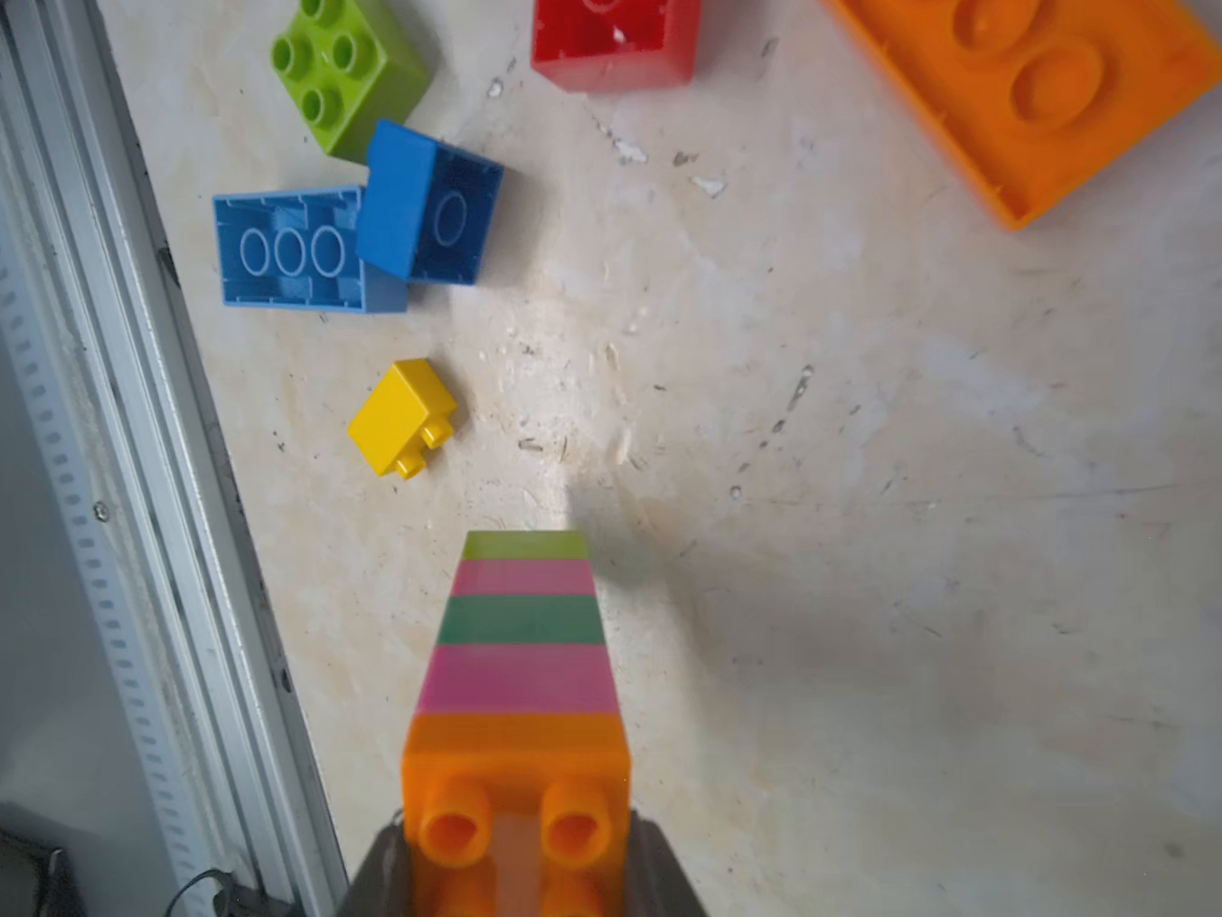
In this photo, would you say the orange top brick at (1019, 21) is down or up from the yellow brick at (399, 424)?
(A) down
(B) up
(B) up
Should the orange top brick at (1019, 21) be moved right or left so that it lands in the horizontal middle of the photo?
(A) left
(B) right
(A) left
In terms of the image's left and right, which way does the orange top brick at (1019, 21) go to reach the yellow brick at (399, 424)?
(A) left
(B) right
(A) left
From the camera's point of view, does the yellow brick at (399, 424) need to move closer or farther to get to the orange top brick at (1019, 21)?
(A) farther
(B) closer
(B) closer
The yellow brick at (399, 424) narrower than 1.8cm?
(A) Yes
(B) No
(B) No
